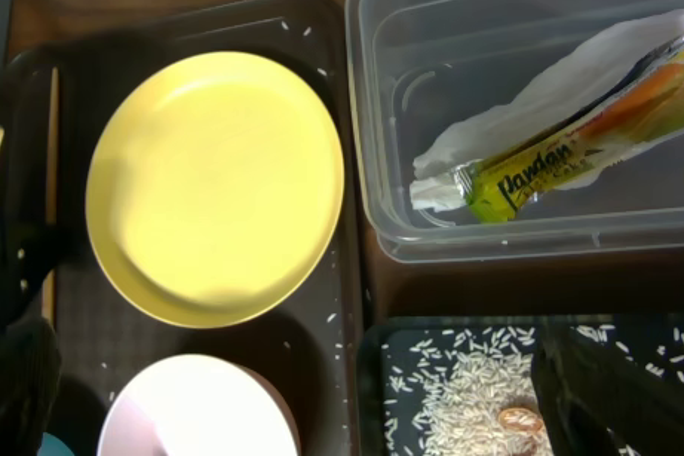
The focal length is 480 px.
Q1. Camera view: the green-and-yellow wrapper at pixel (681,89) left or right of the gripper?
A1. right

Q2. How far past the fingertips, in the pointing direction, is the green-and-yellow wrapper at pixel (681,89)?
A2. about 15.4 cm

